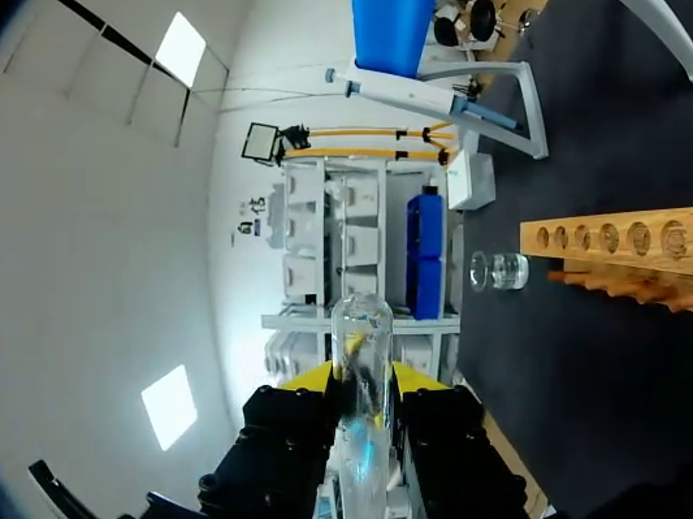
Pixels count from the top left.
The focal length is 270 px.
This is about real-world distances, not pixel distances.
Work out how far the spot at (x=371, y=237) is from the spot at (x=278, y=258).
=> 1.05 meters
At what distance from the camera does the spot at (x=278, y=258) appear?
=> 2.46 meters
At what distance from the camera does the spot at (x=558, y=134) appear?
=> 0.25 meters
